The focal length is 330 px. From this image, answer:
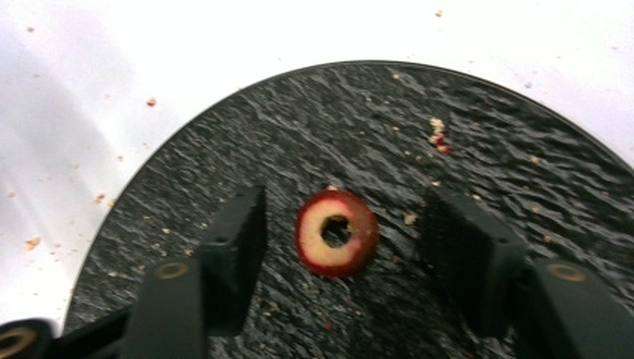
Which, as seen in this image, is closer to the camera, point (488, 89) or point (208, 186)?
point (488, 89)

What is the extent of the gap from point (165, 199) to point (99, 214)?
5.3 cm

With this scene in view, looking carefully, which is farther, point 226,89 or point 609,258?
point 226,89

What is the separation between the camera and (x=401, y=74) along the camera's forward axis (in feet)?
0.383

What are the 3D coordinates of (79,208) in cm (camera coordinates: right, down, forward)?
(-11.7, 1.5, 16.0)

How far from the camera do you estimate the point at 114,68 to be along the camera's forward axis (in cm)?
17.6

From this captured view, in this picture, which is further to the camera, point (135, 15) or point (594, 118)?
point (135, 15)

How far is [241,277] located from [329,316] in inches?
2.27

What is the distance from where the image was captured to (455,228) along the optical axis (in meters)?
0.079

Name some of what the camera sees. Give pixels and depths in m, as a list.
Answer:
- black round plate [374, 127]: 0.120 m
- single red cored fruit [337, 234]: 0.108 m

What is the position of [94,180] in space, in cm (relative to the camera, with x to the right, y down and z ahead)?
(-11.1, 0.1, 16.2)

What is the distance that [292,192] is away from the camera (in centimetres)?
12.6

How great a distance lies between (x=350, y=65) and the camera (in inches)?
4.75

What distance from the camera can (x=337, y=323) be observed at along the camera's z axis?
0.116m

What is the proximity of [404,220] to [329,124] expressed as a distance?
0.045 m

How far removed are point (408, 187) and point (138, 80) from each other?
0.489 feet

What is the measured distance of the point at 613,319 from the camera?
4.9 centimetres

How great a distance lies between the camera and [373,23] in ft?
0.489
